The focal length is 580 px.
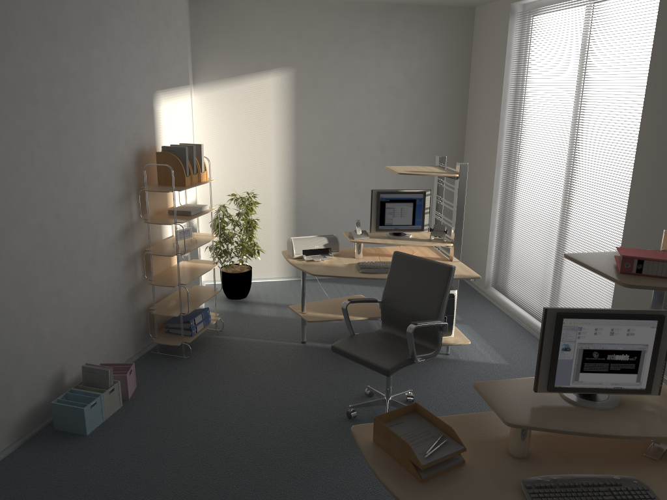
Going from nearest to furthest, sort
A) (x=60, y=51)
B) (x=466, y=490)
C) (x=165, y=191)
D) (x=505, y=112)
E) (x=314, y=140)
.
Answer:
(x=466, y=490), (x=60, y=51), (x=165, y=191), (x=505, y=112), (x=314, y=140)

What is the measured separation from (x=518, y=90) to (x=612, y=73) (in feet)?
4.91

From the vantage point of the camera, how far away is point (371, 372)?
4.51m

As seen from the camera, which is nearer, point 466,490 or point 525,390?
point 466,490

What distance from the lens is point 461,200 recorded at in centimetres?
476

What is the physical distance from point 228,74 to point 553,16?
3.12m

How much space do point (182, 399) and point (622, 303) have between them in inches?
126

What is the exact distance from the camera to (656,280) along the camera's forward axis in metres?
2.15

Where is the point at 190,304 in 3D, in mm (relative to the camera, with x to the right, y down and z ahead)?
(-1190, 453, 4807)

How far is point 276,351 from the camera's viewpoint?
4848 millimetres

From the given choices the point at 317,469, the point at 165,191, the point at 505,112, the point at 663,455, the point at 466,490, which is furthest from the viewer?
the point at 505,112

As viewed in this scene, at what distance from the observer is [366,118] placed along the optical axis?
631cm

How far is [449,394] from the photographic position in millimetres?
4206

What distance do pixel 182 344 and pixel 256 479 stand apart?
1.94 metres

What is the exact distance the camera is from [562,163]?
5064 mm

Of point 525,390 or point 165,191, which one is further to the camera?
point 165,191

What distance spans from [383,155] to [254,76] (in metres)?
1.63

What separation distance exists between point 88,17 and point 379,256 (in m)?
2.84

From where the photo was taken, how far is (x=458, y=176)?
4.72m

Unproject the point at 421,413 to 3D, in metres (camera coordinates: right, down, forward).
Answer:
(0.37, 0.69, 2.46)

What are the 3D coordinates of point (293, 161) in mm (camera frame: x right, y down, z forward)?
(-436, -968, 6286)

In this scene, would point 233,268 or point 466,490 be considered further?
point 233,268

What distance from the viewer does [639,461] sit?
2300 mm
